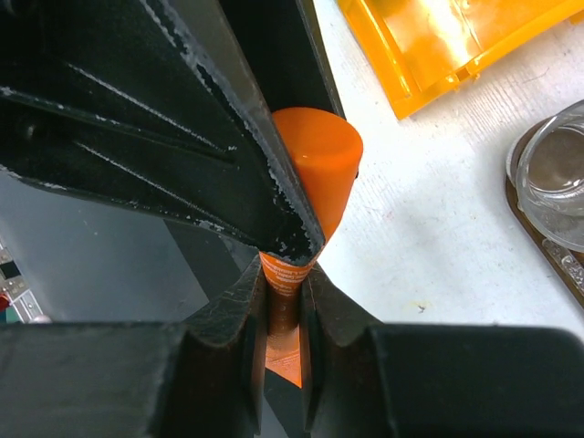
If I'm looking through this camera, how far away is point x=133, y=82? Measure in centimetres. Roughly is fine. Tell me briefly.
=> The range from the camera to point x=133, y=82 is 7 cm.
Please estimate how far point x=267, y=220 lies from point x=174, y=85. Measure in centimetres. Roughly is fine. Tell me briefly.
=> The actual distance between point x=267, y=220 and point x=174, y=85 is close to 4 cm.
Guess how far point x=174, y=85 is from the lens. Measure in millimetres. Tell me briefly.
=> The camera is separated from point x=174, y=85 by 70 mm.
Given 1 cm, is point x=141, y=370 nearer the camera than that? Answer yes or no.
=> no
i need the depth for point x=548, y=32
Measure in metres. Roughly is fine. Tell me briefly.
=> From the lens, point x=548, y=32 is about 0.28 m away.
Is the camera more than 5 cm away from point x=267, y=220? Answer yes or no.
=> yes
